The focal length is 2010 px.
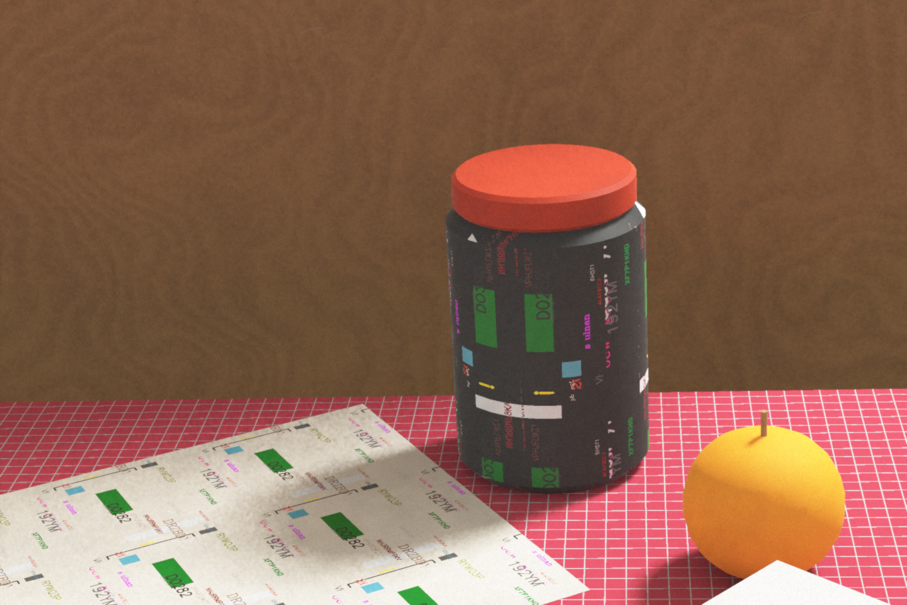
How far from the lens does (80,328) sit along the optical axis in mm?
1087

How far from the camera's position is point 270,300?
1.07 meters

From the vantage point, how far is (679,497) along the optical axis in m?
0.84

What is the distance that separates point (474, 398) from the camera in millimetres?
849

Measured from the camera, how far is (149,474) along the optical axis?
35.10 inches

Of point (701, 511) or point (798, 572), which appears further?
point (701, 511)

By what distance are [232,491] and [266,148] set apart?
23.5 centimetres

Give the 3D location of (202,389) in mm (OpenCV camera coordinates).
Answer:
(-137, 47, 1095)

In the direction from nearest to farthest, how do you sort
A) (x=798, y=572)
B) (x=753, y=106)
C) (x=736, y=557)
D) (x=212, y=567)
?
(x=798, y=572), (x=736, y=557), (x=212, y=567), (x=753, y=106)

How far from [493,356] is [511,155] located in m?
0.09

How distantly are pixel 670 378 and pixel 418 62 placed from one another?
21.6cm

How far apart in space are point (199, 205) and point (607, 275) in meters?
0.31

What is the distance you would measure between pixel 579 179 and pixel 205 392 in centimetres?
34.4

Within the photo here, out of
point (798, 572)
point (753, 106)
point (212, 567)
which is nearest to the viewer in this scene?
point (798, 572)

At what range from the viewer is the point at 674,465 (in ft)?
2.87

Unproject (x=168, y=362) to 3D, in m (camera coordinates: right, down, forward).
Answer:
(-0.154, 0.032, 1.090)

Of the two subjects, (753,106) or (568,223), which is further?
(753,106)

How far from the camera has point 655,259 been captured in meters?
1.05

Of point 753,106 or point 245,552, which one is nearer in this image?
point 245,552

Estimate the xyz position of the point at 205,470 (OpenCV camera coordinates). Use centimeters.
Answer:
(-11.0, 7.5, 89.2)

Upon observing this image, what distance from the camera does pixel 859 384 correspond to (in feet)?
3.49

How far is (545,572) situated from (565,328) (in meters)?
0.10

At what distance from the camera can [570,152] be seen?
860 millimetres
